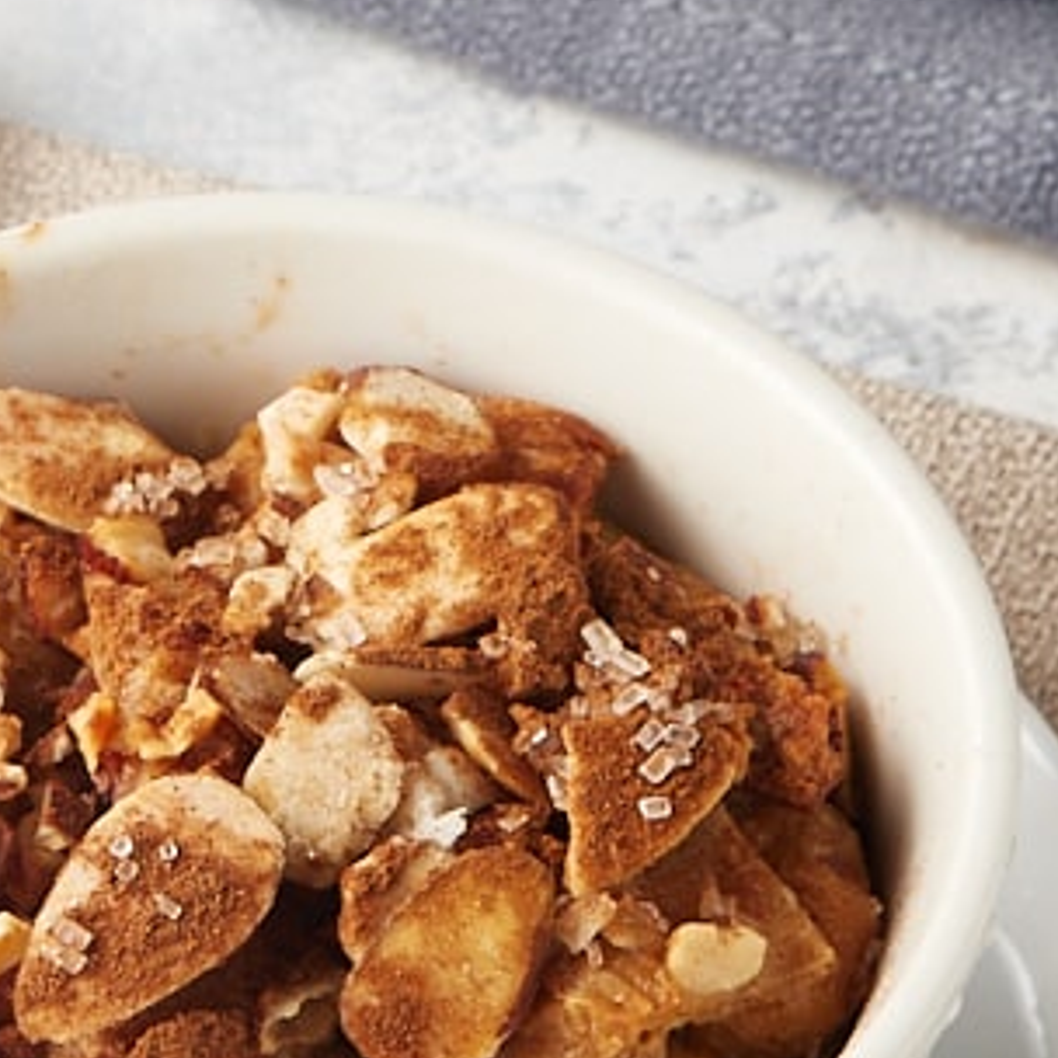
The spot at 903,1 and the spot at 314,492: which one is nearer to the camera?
the spot at 314,492
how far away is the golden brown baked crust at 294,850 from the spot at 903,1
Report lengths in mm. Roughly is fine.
about 173 mm
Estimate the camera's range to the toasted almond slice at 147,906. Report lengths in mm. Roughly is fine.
about 430 mm
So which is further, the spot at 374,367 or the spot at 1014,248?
the spot at 1014,248
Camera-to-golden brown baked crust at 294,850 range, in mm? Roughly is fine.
about 437 mm
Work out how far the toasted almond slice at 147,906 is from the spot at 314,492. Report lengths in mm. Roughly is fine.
about 44 mm
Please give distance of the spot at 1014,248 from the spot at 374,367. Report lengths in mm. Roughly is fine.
about 115 mm
